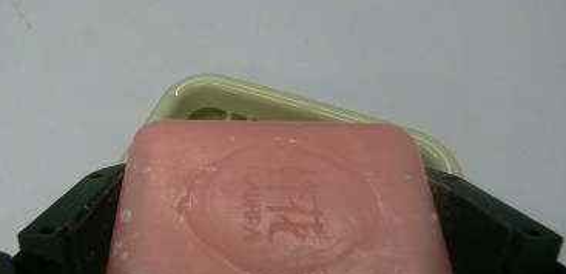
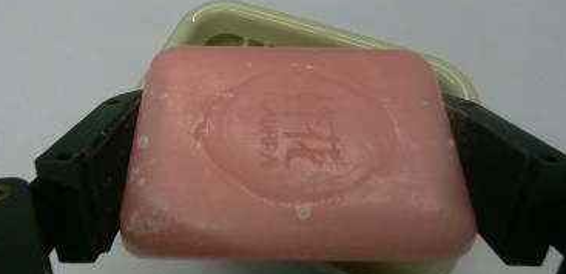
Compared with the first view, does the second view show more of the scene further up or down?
Down.

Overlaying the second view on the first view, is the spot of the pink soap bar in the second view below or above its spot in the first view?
Above.

